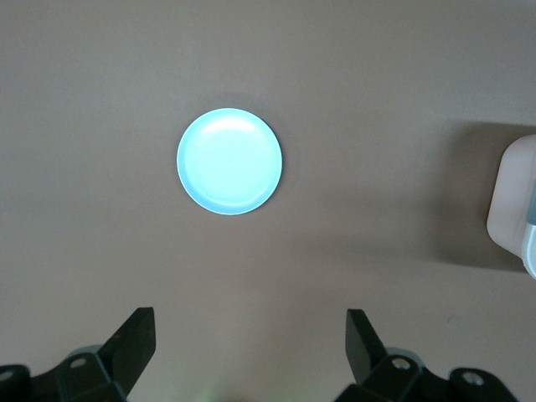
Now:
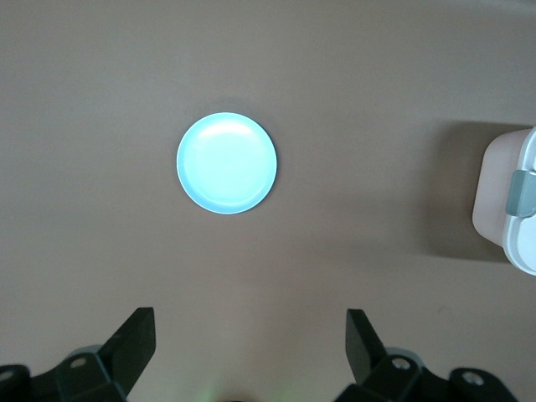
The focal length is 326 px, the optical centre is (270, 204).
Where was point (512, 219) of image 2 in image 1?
[533, 228]
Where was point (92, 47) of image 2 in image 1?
[90, 37]
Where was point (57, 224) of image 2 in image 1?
[54, 221]
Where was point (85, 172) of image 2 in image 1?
[82, 168]
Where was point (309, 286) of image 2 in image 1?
[313, 291]
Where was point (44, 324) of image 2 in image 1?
[41, 323]
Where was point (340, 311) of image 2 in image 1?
[343, 314]
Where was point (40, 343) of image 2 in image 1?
[37, 342]
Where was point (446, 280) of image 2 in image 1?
[457, 288]
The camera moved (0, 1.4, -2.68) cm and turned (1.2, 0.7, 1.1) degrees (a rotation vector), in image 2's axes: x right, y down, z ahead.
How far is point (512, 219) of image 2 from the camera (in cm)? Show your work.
Same point in image 1: (533, 228)
Lens distortion: small
Without the rotation = (533, 228) rotated by (-1.2, -0.7, -1.1) degrees = (527, 230)
Parallax in x = 527 - 512 = 15 px
Pixels from centre = 527 - 270 = 257 px
Depth = (focal length · move right - pixels from centre · move ahead) / parallax = (326 · 0 - 257 · (-2.68)) / 15 = (0 - (-688.76)) / 15 = 688.76 / 15 = 45.9 cm
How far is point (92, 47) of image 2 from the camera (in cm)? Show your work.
Same point in image 1: (90, 37)
Lens distortion: small
Without the rotation = (90, 37) rotated by (-1.2, -0.7, -1.1) degrees = (84, 48)
Parallax in x = 84 - 92 = -8 px, too small to triangulate
Depth ≈ 58.8 cm
